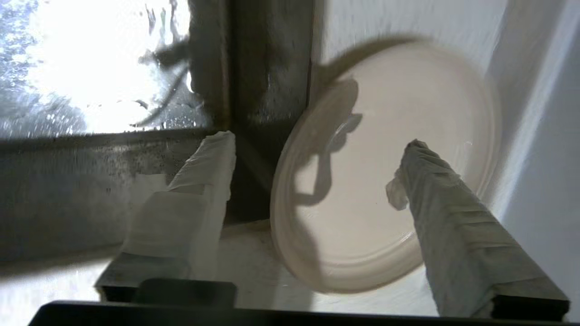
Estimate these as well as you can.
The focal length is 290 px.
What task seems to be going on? The gripper seems to be reaching for the plate, perhaps to pick it up or put it down.
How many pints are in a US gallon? There are 8 pints in a US gallon.
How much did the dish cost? I can't tell its price from a photo.
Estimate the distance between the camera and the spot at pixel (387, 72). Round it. 20 cm.
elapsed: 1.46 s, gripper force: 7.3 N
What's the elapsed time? 1.46 s
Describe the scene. Two tape-wrapped gripper fingers reach in from the bottom of the view. A cream plate sits on a pale surface on the right, with shadows falling across it. On the left is a shiny metal basin or tray with a bright reflection.
